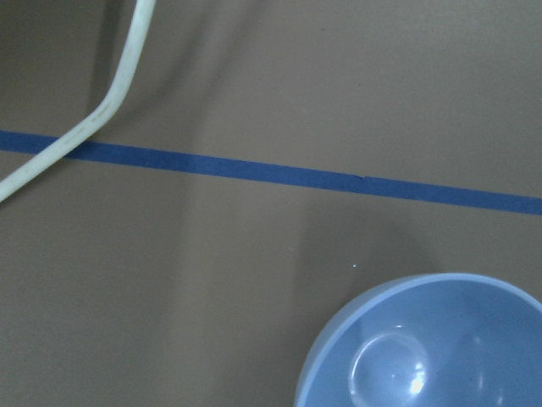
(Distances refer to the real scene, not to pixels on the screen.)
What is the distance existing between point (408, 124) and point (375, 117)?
0.020 m

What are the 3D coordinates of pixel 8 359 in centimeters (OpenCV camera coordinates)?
(-13.2, 7.8, 19.6)

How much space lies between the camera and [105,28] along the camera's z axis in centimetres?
19.9

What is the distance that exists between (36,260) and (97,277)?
0.101 feet

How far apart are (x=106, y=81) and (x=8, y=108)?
4.9 centimetres

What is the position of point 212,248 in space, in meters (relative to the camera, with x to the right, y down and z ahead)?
(-0.031, 0.023, 0.208)

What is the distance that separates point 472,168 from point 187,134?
0.163 m

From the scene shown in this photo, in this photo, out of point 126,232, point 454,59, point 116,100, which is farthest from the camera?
point 454,59

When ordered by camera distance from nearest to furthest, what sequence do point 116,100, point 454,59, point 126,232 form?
point 116,100, point 126,232, point 454,59

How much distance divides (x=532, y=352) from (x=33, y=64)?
0.924 feet

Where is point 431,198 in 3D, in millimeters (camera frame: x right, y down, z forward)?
(91, -4, 224)

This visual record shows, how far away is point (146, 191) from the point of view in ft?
0.665

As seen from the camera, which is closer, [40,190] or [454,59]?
[40,190]

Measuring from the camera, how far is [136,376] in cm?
20.4

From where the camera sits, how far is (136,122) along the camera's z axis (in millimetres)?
201

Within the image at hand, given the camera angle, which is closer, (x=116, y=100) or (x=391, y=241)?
(x=116, y=100)

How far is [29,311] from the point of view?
197 mm

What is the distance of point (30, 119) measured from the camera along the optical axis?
195mm

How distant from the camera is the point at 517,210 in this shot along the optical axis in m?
0.231

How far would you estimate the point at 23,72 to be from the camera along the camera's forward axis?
0.195 m

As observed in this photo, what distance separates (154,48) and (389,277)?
0.177 metres

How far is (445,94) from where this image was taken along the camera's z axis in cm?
22.3
